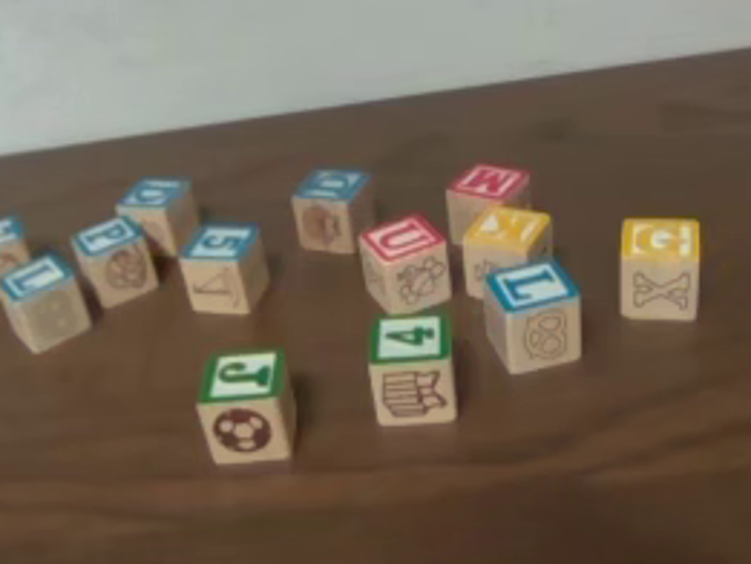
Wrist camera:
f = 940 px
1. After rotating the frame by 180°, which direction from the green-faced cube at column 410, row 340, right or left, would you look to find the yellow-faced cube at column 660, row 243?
left
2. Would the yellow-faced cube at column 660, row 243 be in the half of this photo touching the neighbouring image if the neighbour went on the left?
no
